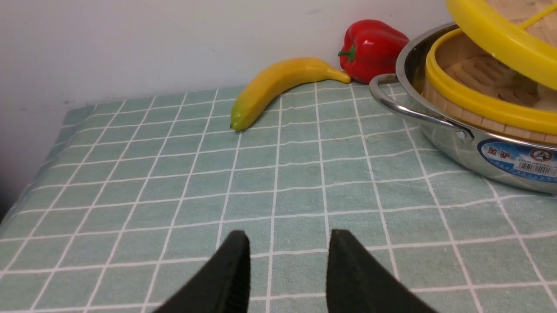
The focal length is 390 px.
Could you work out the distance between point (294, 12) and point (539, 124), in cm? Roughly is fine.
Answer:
33 cm.
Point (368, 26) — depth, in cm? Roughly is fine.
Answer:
49 cm.
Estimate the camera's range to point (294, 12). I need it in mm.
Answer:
513 mm.
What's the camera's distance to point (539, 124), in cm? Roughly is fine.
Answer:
28 cm.
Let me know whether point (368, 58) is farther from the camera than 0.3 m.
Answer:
Yes.
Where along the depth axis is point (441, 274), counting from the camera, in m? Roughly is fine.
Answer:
0.28 m.
